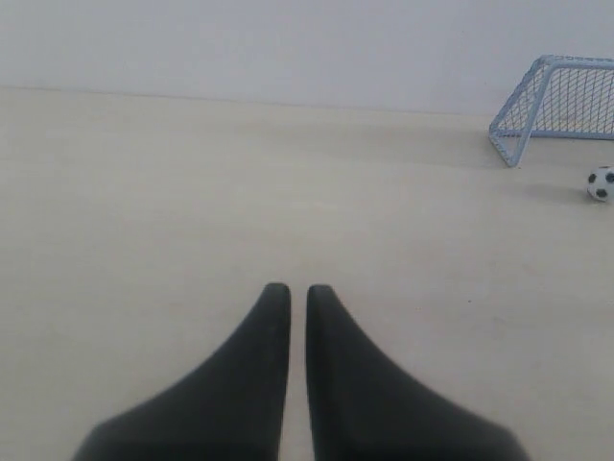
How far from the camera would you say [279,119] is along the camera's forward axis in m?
0.642

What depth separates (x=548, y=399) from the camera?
296mm

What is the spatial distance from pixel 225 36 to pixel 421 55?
0.263m

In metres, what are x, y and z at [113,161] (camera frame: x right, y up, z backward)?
(-0.216, 0.053, -0.535)

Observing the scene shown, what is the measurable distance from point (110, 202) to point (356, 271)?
25.4 centimetres

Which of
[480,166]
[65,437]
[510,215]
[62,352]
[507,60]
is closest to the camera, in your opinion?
[65,437]

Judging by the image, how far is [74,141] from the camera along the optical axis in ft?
1.875

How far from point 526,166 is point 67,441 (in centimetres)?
51.1

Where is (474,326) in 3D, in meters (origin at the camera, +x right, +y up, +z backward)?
(0.123, -0.085, -0.346)

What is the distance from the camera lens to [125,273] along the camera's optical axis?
1.272 ft

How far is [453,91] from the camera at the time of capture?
659 millimetres

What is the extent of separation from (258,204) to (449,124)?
32.0 cm

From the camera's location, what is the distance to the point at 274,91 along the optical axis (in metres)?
0.675

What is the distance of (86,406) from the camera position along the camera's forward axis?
294mm

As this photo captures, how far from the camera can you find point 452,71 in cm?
64.3

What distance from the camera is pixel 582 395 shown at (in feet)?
0.978

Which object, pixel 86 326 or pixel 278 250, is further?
pixel 278 250

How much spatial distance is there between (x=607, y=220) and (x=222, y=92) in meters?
0.499

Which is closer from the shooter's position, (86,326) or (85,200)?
(86,326)

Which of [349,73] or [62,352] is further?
[349,73]

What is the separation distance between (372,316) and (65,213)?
11.98 inches

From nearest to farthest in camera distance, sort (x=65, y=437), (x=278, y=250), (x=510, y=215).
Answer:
(x=65, y=437) → (x=278, y=250) → (x=510, y=215)

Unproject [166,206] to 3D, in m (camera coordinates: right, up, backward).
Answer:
(-0.136, 0.002, -0.464)
